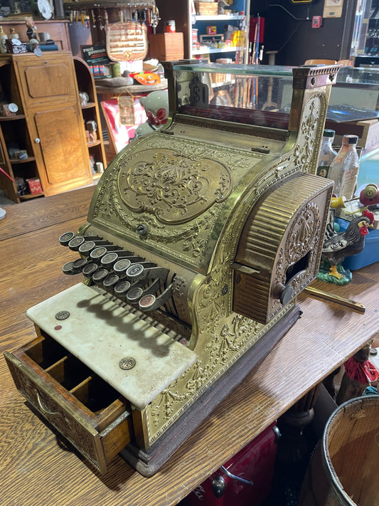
### For this image, is the camera closer to the surface at [274, 112] or not, when compared with the ceramic rooster figurine? Return a boolean.
True

### For this image, is the camera closer to the surface at [156, 342] or not, when compared with the surface at [356, 338]? Return a boolean.
True

### Checking: how far is the ornate brass casing from my camera right now? (in inches)
29.6 inches

